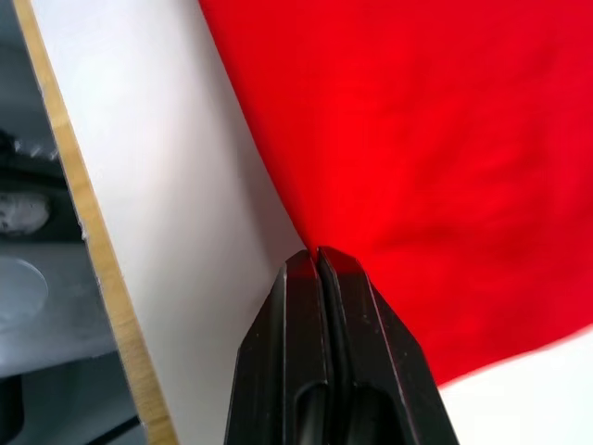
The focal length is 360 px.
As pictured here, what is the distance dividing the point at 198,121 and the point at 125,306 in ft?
0.24

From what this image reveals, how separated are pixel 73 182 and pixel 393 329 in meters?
0.13

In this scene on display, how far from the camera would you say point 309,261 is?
0.08 meters

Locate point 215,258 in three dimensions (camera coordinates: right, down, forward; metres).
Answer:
(-0.029, 0.014, 0.129)

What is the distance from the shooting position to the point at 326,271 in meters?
0.08

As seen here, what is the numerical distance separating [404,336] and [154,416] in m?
0.09

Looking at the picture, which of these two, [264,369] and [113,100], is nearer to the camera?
[264,369]

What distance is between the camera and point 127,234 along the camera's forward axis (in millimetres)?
135

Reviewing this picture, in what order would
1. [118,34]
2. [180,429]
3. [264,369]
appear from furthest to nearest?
[118,34] > [180,429] > [264,369]

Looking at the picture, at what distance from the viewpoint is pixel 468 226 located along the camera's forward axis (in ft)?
0.39

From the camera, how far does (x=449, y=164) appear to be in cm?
12.4

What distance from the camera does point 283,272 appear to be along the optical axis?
0.08 m

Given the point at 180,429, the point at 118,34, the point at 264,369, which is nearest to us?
the point at 264,369

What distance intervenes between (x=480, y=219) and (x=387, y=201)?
0.03 meters

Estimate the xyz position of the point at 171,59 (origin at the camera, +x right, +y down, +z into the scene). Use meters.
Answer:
(-0.054, -0.069, 0.154)

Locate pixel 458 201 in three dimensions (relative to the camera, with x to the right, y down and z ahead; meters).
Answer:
(0.054, -0.006, 0.120)

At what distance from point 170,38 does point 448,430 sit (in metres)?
0.17

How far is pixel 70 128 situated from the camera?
0.463ft

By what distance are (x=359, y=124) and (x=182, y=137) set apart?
0.07 meters

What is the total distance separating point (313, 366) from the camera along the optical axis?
5.8 cm

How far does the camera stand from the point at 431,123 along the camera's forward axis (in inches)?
5.09

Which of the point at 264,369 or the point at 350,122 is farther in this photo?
the point at 350,122
